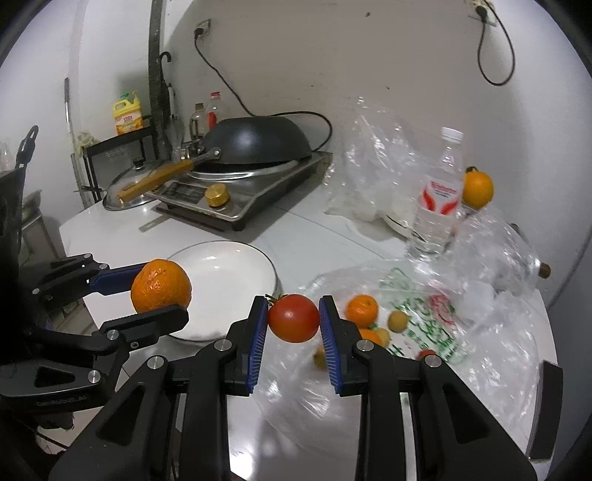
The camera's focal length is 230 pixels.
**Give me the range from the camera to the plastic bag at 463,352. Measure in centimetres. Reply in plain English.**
Maybe 19.0 cm.

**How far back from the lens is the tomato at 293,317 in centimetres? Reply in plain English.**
It's roughly 11.0 cm from the lens.

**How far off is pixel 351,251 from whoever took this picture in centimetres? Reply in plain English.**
I'd estimate 37.7 cm.

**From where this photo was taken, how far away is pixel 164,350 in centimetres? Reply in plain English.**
That's 21.4 cm.

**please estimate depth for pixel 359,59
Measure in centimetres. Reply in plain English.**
I'd estimate 45.7 cm.

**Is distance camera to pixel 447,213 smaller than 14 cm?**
No

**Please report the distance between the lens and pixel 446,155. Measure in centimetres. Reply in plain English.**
Looks like 24.0 cm.

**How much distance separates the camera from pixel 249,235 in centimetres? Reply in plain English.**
Maybe 41.3 cm.

